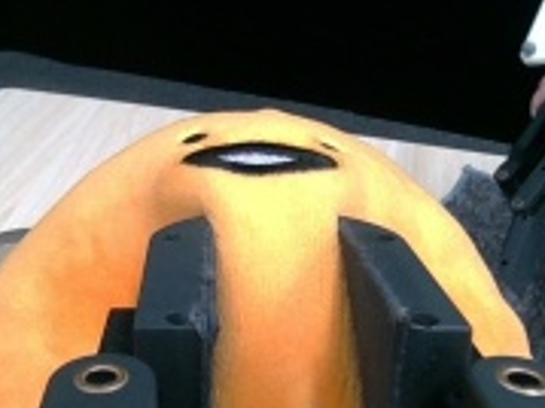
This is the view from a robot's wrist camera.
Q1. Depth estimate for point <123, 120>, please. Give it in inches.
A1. Approximately 23.7 in.

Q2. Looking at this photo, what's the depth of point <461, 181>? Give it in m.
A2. Approximately 0.495 m.

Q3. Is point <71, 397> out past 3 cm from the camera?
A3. Yes.

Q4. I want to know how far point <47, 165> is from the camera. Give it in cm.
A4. Approximately 54.7 cm.

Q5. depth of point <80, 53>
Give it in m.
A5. Approximately 1.379 m.

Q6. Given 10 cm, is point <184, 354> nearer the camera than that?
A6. Yes.

